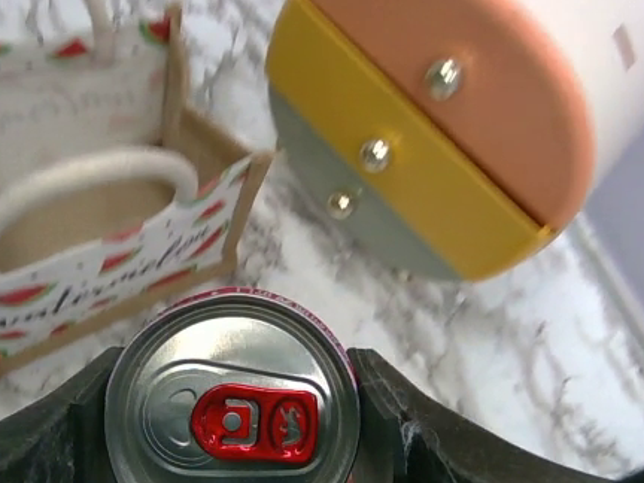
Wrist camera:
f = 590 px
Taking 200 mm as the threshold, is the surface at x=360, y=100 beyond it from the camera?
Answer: Yes
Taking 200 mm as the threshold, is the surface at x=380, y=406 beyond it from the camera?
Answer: No
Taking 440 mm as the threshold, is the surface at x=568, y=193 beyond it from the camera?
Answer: No
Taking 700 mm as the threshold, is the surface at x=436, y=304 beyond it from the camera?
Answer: No
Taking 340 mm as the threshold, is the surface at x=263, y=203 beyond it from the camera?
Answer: Yes
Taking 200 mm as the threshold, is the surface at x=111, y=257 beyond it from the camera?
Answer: Yes
